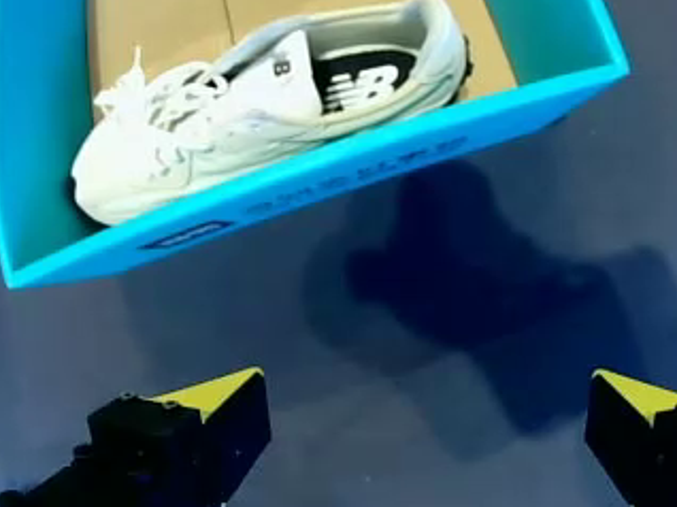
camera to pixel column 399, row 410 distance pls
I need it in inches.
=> 13.4 inches.
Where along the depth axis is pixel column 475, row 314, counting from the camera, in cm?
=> 33.2 centimetres.
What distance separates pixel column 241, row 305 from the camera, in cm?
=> 34.7 centimetres.
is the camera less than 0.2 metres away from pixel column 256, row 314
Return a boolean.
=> False
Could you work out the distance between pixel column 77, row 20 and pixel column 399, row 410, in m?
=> 0.449 metres.
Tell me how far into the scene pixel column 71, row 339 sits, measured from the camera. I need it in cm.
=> 36.6 centimetres.
